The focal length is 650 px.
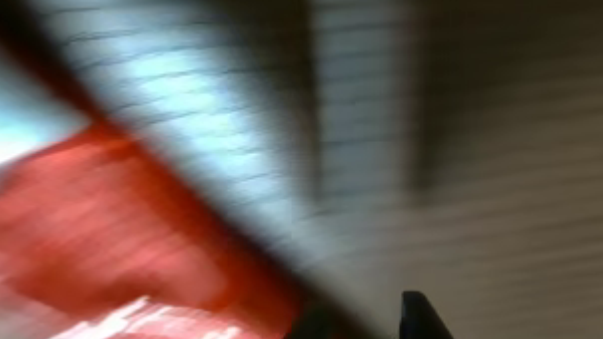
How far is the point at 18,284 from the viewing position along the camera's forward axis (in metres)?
0.103

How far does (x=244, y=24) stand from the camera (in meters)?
0.076

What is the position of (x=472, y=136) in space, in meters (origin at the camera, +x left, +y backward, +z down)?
(-0.025, -0.092, -0.005)

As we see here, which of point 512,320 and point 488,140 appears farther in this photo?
point 512,320

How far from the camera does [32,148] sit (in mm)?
84

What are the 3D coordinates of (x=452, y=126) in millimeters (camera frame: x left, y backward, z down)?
(-21, -90, -6)

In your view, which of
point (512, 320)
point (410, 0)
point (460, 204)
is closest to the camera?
point (410, 0)

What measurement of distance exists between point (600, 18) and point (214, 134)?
0.173ft

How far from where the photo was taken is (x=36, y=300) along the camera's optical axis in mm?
107

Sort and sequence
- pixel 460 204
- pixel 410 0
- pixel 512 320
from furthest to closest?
pixel 512 320, pixel 460 204, pixel 410 0

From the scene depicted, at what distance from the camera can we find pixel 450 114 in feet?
0.291

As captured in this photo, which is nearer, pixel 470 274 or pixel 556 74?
pixel 556 74

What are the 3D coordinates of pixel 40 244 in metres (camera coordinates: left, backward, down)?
(0.037, -0.097, 0.011)

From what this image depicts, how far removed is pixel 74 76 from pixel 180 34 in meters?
0.014

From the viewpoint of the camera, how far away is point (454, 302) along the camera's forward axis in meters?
0.122

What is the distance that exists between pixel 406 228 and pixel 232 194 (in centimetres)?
2.9

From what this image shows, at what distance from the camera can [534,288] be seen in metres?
0.122

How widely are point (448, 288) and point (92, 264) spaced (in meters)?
0.061

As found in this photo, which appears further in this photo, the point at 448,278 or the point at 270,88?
the point at 448,278

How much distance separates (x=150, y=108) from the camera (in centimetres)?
8.4

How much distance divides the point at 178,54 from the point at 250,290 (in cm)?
4.7

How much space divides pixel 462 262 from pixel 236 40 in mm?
60

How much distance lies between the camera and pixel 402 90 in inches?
3.36
